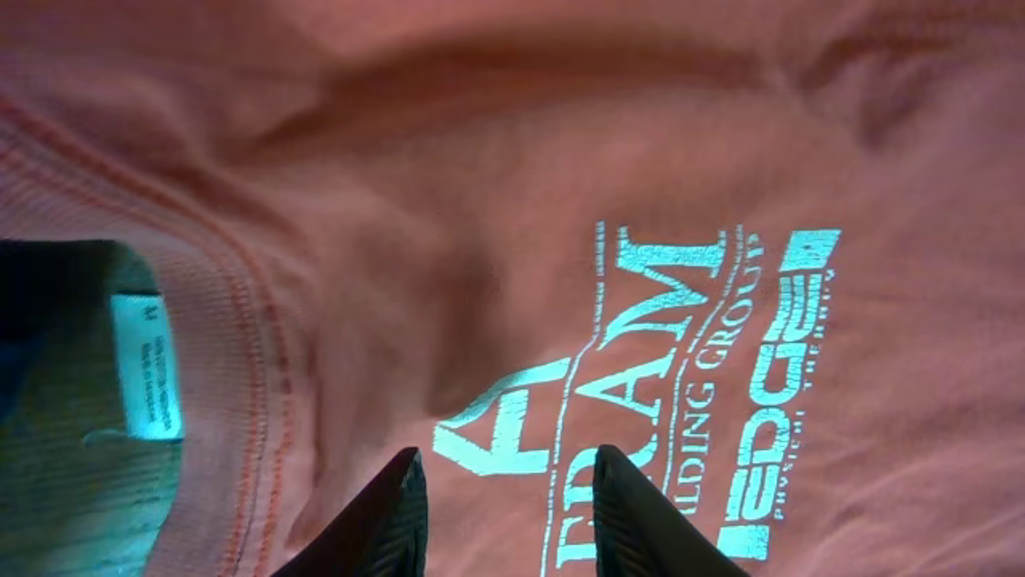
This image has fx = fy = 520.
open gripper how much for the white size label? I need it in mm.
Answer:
13
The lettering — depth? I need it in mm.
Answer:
127
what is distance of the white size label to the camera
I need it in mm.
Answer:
111
